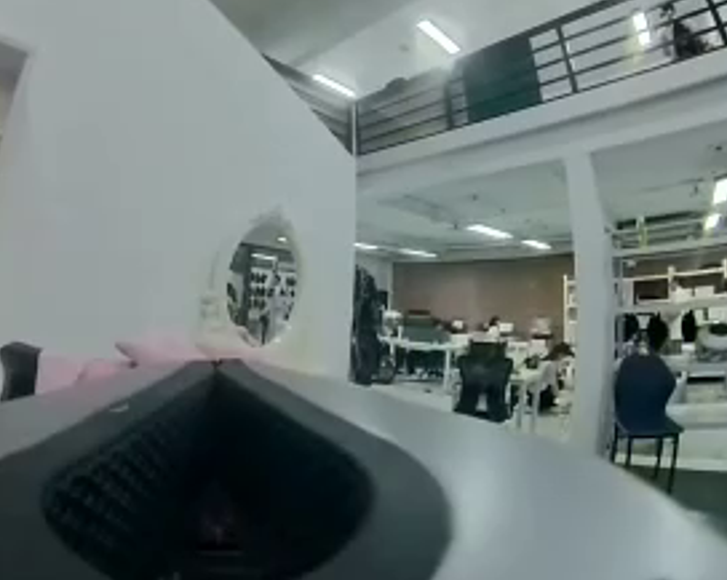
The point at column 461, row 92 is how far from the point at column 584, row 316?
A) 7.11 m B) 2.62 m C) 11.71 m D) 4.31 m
B)
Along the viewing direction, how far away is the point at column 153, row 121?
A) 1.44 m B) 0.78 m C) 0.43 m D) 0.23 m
A)
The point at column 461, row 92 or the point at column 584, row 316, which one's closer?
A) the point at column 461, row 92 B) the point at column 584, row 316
B)
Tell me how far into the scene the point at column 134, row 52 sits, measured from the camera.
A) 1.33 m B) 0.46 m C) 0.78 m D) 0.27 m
A)
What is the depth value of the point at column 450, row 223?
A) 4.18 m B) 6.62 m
B)
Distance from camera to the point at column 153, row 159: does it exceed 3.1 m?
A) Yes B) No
B)
